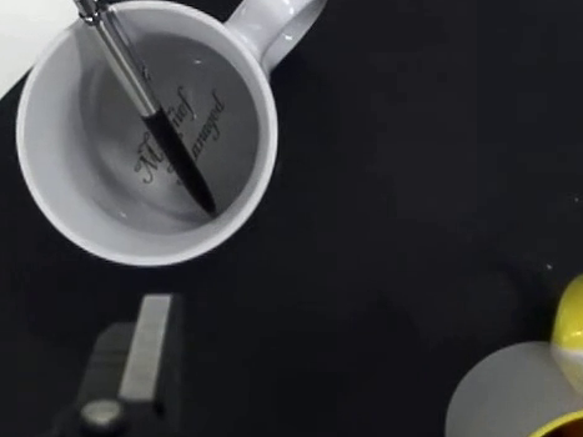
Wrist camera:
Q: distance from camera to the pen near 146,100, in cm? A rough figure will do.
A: That's 30 cm.
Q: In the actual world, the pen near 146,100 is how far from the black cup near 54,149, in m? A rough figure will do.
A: Estimated: 0.04 m.
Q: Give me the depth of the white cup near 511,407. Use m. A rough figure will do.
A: Roughly 0.32 m from the viewpoint.
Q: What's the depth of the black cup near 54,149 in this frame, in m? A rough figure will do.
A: Roughly 0.32 m from the viewpoint.
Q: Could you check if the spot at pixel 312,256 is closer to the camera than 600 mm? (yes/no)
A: Yes.
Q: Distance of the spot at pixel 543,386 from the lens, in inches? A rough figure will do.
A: It's roughly 13 in from the lens.
